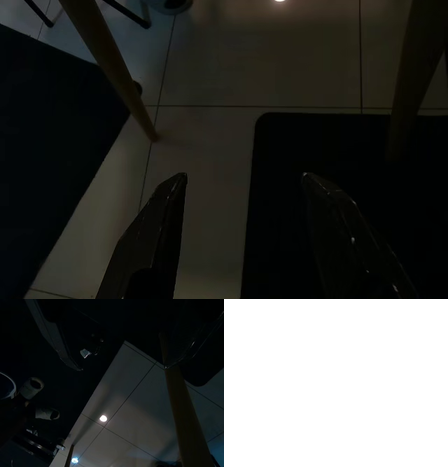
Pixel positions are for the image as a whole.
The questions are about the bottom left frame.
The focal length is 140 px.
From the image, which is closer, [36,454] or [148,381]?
[148,381]

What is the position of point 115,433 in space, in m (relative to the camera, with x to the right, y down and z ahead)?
(0.015, 0.359, 1.039)

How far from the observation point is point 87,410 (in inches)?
39.26

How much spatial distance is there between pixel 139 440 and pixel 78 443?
507 millimetres

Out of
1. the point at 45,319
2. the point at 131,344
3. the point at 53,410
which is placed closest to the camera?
the point at 45,319

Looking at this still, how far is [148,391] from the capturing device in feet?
2.74

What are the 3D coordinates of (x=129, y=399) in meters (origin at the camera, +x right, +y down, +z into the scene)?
(0.102, 0.090, 0.885)

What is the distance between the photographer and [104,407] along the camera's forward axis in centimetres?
95.6

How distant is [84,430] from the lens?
3.589 feet

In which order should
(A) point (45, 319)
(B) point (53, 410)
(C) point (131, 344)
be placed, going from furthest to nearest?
(B) point (53, 410) → (C) point (131, 344) → (A) point (45, 319)

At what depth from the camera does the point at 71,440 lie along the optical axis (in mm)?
1179

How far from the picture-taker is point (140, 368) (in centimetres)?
78.9

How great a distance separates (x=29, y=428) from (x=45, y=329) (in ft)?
4.43

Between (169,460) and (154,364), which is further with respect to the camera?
(169,460)

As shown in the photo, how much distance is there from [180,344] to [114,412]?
892 millimetres

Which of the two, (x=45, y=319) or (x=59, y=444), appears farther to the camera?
(x=59, y=444)

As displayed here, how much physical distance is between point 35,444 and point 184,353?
1.30 m

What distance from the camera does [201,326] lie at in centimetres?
6.9

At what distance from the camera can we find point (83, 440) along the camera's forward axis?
1150 mm

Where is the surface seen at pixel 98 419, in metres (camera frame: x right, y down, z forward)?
(-0.107, 0.251, 1.014)

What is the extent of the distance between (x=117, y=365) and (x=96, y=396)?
0.863ft

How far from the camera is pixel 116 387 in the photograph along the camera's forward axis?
87.0 cm

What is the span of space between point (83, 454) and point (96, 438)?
264 millimetres
